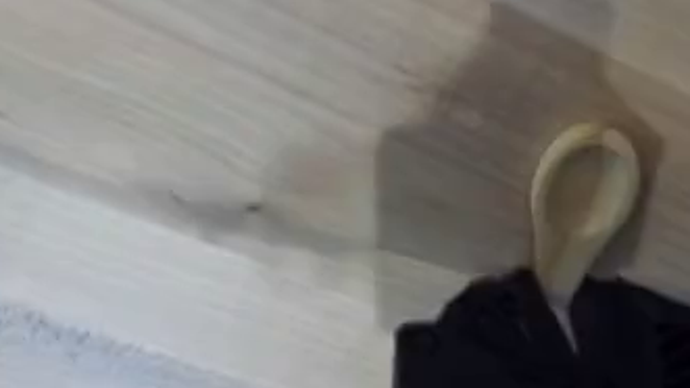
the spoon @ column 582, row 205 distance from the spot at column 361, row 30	0.07 m
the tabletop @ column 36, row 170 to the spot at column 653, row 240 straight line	0.16 m
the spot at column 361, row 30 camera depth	0.17 m
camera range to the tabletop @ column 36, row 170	0.20 m
